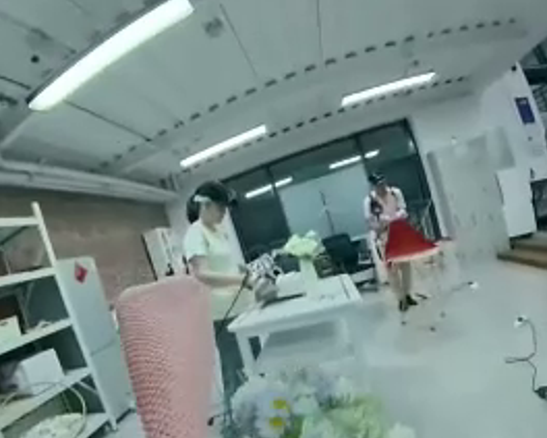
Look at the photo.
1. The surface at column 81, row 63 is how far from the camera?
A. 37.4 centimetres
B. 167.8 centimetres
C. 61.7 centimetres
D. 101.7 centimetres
B
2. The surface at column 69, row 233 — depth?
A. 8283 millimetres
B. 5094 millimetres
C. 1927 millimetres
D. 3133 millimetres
D
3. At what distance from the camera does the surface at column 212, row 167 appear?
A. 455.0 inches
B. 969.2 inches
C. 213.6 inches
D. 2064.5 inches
C
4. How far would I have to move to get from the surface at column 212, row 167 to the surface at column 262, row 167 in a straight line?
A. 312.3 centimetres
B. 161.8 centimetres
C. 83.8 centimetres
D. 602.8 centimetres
C
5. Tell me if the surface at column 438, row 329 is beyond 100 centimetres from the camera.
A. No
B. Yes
B
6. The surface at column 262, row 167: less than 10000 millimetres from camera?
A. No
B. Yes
B
